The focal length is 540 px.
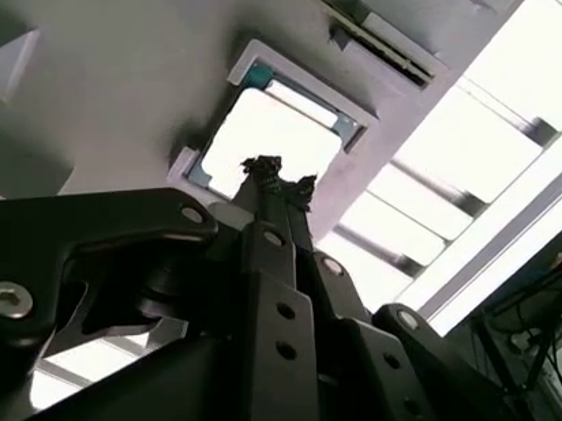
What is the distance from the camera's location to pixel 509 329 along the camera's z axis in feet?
4.341

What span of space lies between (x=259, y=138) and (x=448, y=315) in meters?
0.141

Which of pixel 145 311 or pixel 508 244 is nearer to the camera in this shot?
pixel 145 311

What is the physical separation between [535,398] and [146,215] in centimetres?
112.0

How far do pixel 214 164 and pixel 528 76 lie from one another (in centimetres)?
12.6

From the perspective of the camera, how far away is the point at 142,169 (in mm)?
224

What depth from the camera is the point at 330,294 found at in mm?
115

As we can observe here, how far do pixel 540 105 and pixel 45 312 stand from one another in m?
0.214

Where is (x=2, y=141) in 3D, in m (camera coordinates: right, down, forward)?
(-0.115, -0.029, 0.214)

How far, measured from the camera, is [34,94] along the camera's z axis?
0.677ft

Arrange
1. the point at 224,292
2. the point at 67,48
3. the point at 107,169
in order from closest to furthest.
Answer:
the point at 224,292 < the point at 67,48 < the point at 107,169

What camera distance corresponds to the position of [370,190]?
24.2cm

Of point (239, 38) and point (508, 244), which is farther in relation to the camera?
point (508, 244)

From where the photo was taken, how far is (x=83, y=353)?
28.1 centimetres

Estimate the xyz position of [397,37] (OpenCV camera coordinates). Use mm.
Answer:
(38, -57, 187)

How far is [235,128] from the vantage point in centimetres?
20.2

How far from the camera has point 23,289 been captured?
0.073 metres

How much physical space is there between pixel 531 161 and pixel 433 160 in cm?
4.1

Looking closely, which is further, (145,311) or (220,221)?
(220,221)

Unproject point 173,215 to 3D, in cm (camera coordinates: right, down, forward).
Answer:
(-2.2, 0.1, 11.0)

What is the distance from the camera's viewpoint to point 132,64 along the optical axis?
203 millimetres

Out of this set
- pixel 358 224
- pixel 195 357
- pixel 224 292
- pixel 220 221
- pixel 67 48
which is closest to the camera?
pixel 195 357

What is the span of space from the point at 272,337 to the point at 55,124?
166 millimetres
